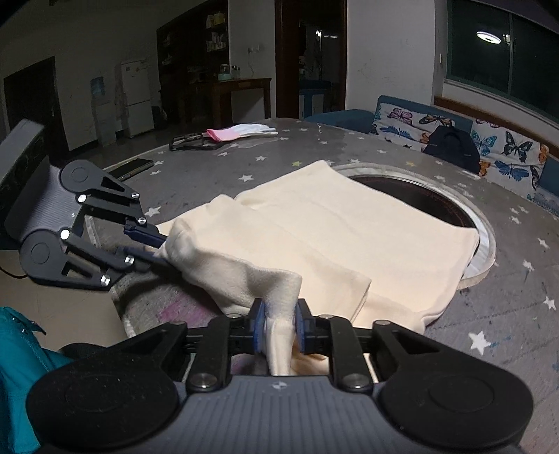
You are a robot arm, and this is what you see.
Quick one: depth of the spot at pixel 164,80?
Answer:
3.687 meters
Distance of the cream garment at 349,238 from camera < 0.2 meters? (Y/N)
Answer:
N
